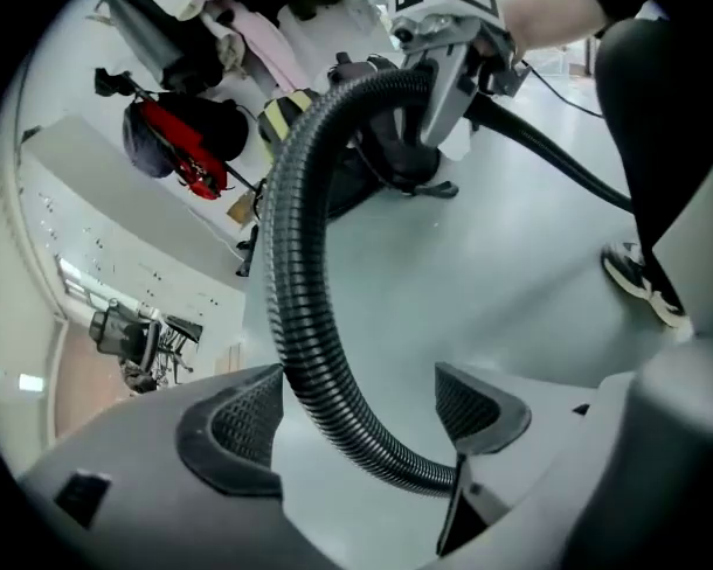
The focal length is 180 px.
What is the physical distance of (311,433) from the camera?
1.126ft

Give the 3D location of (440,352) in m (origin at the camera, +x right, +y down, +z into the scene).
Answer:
(0.162, 0.132, 0.312)

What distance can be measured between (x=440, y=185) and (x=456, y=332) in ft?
1.388

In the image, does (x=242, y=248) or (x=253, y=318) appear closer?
(x=253, y=318)

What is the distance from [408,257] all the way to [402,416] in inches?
13.95

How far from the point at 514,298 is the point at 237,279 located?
4.685ft

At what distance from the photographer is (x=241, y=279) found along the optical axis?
1.150m

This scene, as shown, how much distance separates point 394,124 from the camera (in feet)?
1.118

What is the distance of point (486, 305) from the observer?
0.304 m

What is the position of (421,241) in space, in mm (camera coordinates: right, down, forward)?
(166, -113, 430)

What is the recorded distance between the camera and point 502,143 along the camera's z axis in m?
0.430

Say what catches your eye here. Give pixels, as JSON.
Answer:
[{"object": "red-and-black bag", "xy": [177, 143]}, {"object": "hose", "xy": [303, 325]}]

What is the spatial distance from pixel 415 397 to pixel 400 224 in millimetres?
432

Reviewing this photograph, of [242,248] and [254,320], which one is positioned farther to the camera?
[242,248]

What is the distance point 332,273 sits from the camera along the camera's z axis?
51.9 cm

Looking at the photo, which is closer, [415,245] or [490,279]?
[490,279]

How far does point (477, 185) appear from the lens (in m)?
0.417

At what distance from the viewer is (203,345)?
133.3 cm
